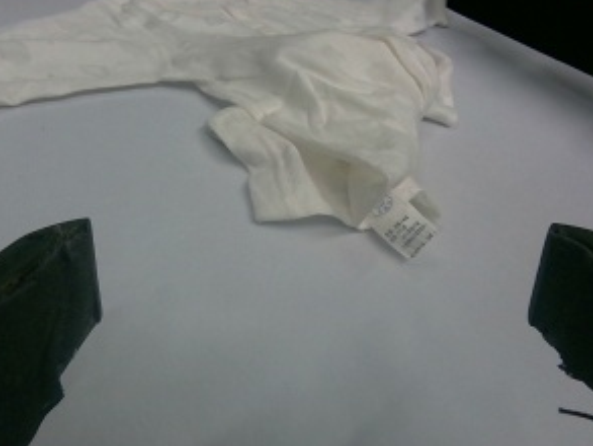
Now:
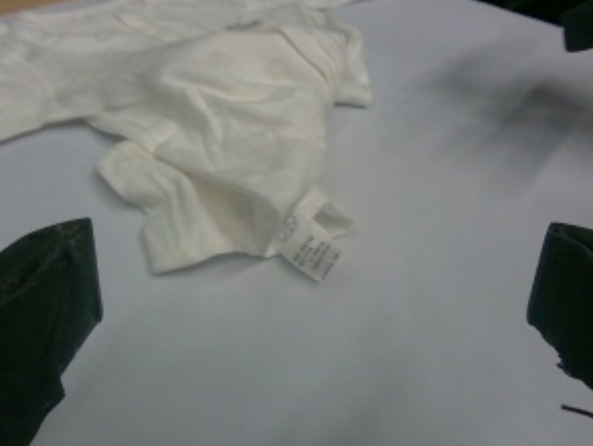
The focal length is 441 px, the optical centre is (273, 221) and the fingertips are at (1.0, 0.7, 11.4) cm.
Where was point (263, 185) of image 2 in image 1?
[374, 158]
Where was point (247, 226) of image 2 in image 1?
[342, 200]
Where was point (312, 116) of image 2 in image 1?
[409, 117]
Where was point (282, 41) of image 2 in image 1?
[386, 49]
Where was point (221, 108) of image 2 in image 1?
[328, 93]
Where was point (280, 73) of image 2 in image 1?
[381, 77]
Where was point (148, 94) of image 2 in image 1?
[261, 70]
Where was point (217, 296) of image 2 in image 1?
[314, 252]
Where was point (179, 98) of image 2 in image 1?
[290, 77]
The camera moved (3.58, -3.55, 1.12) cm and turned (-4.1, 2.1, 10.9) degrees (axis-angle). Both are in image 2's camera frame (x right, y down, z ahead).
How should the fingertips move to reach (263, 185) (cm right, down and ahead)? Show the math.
In image 1: (374, 158)
Lens distortion: small
With the camera's turn undone = (374, 158) rotated by (4.1, -2.1, -10.9) degrees = (342, 109)
Parallax in x = 342 - 263 = 79 px
Pixels from centre = 342 - 273 = 69 px
Depth = (focal length · move right - pixels from centre · move ahead) / parallax = (441 · 3.58 - 69 · 1.12) / 79 = (1578.78 - 77.28) / 79 = 1501.5 / 79 = 19.0 cm
Right of the camera = (x - centre x) · depth / focal length = (263 - 273) · 19.0 / 441 = -0.4 cm
Down from the camera = (y - centre y) · depth / focal length = (185 - 221) · 19.0 / 441 = -1.6 cm
From the fingertips = (right, down, depth) - fingertips = (-0.4, -1.6, 19.0) - (1.0, 0.7, 11.4) = (-1.4, -2.3, 7.6) cm
Between the fingers? no
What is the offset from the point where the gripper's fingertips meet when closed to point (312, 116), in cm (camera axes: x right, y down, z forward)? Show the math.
In image 1: (409, 117)
Lens distortion: small
With the camera's turn undone = (409, 117) rotated by (4.1, -2.1, -10.9) degrees = (369, 62)
Parallax in x = 369 - 312 = 57 px
Pixels from centre = 369 - 273 = 96 px
Depth = (focal length · move right - pixels from centre · move ahead) / parallax = (441 · 3.58 - 96 · 1.12) / 57 = (1578.78 - 107.52) / 57 = 1471.26 / 57 = 25.8 cm
Right of the camera = (x - centre x) · depth / focal length = (312 - 273) · 25.8 / 441 = 2.3 cm
Down from the camera = (y - centre y) · depth / focal length = (116 - 221) · 25.8 / 441 = -6.1 cm
From the fingertips = (right, down, depth) - fingertips = (2.3, -6.1, 25.8) - (1.0, 0.7, 11.4) = (1.3, -6.8, 14.4) cm
Between the fingers? no
